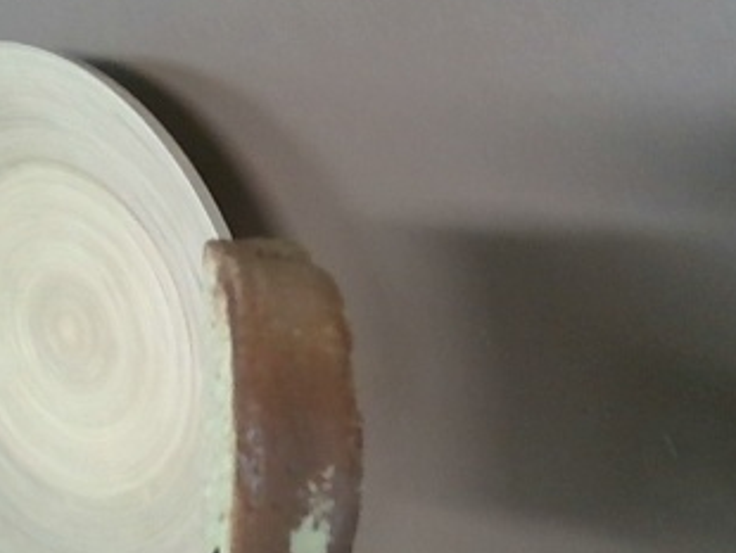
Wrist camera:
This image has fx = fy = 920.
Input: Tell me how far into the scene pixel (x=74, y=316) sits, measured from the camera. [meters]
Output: 0.478 meters
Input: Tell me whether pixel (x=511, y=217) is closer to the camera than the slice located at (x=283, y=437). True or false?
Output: false
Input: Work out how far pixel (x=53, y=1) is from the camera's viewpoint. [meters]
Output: 0.459 meters
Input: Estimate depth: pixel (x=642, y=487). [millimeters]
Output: 354 millimeters
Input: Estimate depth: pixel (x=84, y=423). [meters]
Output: 0.491 meters
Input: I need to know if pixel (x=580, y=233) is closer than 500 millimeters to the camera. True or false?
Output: true
